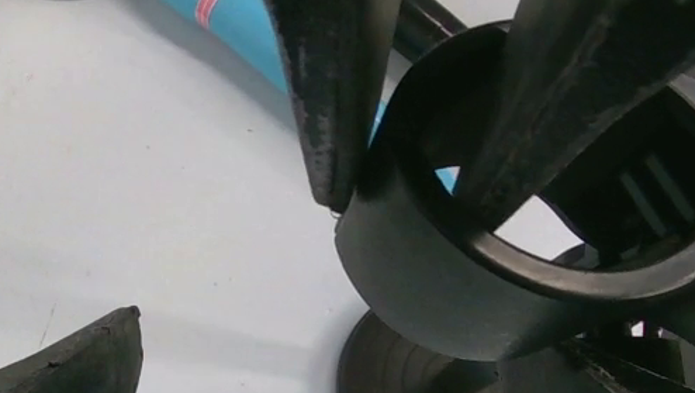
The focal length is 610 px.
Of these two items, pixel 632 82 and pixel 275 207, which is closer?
pixel 632 82

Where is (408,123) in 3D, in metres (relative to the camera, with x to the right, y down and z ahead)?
(0.008, -0.010, 0.087)

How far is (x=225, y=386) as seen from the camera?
292mm

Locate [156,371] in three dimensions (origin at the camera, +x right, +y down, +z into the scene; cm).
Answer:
(-9.5, 8.7, 29.1)

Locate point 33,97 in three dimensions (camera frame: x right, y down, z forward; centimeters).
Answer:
(-17.9, -5.6, 34.2)

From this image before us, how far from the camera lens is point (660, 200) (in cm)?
10.9

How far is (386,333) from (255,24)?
0.180 metres

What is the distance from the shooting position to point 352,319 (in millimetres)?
314

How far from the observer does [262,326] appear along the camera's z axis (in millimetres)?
306

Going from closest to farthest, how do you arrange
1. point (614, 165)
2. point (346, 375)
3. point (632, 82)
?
1. point (632, 82)
2. point (614, 165)
3. point (346, 375)

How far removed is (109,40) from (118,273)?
145mm

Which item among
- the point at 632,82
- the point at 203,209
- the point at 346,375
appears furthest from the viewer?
the point at 203,209

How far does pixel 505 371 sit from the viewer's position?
0.143 m

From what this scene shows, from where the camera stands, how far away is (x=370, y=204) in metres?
0.088

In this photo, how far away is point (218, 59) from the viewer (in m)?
0.366

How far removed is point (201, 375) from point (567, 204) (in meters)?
0.223

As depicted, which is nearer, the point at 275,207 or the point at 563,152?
the point at 563,152

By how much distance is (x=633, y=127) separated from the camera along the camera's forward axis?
0.107m

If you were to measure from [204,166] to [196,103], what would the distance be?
0.134 feet

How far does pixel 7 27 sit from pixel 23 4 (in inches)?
0.70

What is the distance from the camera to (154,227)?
32.0cm

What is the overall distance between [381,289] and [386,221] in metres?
0.017

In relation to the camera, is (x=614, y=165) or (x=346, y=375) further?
(x=346, y=375)
